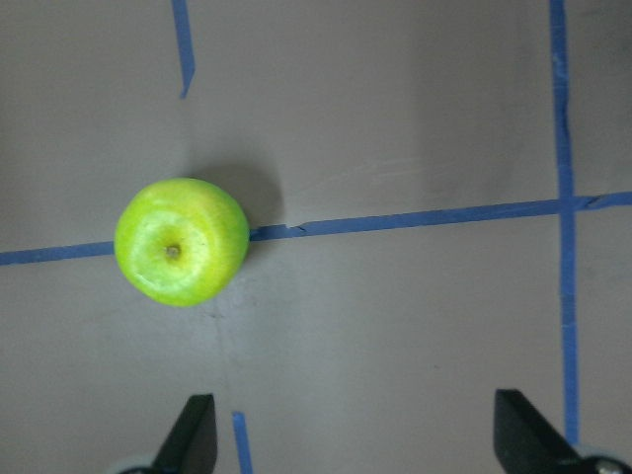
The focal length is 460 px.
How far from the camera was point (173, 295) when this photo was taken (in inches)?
11.02

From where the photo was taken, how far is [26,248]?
343mm

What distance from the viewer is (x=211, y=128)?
31.5 centimetres

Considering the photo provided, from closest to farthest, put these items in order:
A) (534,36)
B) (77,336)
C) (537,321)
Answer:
(534,36) → (537,321) → (77,336)

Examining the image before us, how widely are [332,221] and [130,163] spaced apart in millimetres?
148

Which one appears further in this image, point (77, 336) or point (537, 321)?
point (77, 336)

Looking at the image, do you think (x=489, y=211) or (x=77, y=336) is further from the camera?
(x=77, y=336)

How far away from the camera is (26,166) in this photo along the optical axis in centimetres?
33.2

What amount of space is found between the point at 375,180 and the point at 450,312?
0.350 ft

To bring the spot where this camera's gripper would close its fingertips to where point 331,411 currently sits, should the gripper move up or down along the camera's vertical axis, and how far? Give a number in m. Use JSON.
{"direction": "down", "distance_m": 0.073}

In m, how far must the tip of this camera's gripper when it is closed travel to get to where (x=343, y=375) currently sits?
0.18

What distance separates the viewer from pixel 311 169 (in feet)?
1.03

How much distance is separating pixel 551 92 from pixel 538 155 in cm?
4.0

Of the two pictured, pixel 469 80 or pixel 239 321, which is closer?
pixel 469 80

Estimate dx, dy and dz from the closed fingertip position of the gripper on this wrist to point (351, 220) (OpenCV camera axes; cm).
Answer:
(1.1, -6.9, 15.7)

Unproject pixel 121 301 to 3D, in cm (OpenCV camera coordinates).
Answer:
(-14.7, 4.8, 34.4)

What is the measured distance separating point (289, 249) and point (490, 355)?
0.16 metres

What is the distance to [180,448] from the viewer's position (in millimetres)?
114

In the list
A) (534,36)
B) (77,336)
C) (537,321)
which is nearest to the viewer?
(534,36)

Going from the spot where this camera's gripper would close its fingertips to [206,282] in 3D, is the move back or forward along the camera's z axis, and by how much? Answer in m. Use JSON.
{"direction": "forward", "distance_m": 0.118}

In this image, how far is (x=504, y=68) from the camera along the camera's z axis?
291 mm

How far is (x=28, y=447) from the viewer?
37.5 centimetres

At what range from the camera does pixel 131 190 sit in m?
0.33

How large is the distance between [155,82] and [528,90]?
0.25 m

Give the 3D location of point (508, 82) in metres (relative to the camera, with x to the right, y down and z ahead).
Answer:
(0.121, -0.099, 0.292)

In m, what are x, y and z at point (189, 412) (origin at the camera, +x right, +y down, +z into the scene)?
(-0.037, 0.051, 0.133)

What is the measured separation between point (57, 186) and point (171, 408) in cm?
18.7
